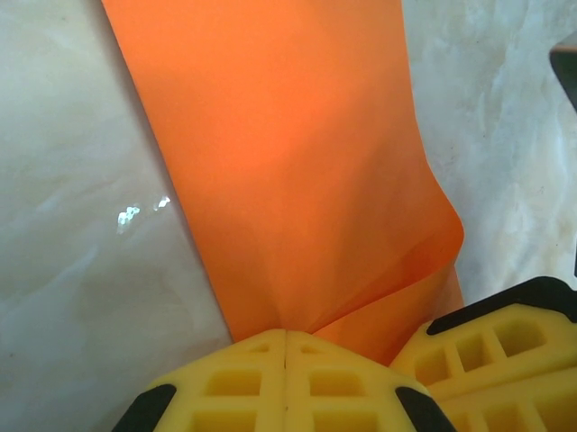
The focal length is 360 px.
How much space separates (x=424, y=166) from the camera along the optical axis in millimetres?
132

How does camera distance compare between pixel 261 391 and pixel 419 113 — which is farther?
pixel 419 113

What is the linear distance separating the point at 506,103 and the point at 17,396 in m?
0.211

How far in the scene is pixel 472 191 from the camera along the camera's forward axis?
0.154 m

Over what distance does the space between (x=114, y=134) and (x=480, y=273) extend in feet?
0.506

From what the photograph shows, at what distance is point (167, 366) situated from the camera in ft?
0.263

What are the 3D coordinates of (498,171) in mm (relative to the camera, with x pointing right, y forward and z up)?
(102, 166, 23)

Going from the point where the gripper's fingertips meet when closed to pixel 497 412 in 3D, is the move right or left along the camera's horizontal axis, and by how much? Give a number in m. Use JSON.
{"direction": "right", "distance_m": 0.045}

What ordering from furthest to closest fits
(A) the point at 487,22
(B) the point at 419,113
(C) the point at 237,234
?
(A) the point at 487,22 > (B) the point at 419,113 > (C) the point at 237,234

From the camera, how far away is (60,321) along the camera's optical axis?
0.227 feet

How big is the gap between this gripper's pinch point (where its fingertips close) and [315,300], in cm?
1.7

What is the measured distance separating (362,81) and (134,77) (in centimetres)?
7.0

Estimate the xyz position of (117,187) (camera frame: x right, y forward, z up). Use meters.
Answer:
(-0.035, 0.075, 0.007)

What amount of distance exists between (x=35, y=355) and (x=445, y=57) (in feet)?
0.542

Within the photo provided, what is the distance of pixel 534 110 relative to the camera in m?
0.190

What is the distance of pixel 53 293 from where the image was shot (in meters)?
0.068

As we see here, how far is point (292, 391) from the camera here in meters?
0.062

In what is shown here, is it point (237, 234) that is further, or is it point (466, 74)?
point (466, 74)

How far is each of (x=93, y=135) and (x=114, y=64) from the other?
16 millimetres

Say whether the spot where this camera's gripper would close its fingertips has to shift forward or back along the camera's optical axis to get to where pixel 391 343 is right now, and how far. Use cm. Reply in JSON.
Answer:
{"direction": "forward", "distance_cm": 2.5}

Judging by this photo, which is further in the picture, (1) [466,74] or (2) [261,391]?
(1) [466,74]

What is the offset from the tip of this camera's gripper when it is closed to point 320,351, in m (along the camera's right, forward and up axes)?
(0.007, -0.016, 0.005)

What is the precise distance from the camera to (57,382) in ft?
0.225

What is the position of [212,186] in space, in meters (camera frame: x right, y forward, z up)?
(-0.017, 0.086, 0.008)

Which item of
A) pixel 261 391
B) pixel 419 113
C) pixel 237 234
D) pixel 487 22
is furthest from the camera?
pixel 487 22

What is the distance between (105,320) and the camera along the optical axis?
73mm

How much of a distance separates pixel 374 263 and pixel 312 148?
43 millimetres
